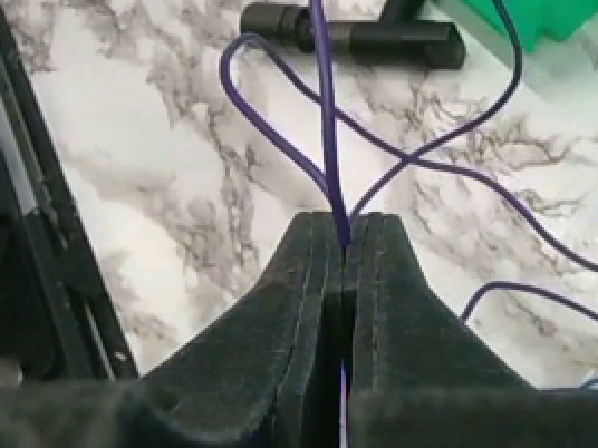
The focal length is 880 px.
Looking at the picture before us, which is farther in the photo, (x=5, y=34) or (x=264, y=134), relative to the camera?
(x=5, y=34)

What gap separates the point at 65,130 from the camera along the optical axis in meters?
0.55

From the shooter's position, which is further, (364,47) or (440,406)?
(364,47)

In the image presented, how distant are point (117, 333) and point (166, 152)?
105 millimetres

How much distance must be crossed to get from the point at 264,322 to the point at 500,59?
0.36m

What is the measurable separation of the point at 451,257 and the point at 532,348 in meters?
0.06

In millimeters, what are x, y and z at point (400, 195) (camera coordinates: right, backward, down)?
(49, -424, -14)

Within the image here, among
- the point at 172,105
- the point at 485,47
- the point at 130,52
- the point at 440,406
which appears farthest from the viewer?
the point at 130,52

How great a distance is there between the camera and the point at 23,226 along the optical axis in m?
0.52

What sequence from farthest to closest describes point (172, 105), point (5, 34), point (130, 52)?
point (5, 34)
point (130, 52)
point (172, 105)

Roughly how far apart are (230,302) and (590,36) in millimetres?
220

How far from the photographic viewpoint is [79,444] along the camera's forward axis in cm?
3.5

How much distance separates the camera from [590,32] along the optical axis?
41.6 cm

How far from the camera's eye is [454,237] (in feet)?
1.32

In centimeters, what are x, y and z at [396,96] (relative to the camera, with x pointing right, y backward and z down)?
(5.1, -45.1, -6.6)

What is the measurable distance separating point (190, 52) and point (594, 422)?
519 millimetres

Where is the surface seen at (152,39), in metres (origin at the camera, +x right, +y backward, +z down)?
(-0.092, -0.555, -0.117)

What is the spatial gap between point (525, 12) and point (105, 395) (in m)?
0.38

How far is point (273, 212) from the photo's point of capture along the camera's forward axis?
0.45 metres

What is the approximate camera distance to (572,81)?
408mm

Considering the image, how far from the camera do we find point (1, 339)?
0.48 meters

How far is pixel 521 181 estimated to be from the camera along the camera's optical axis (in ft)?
1.31
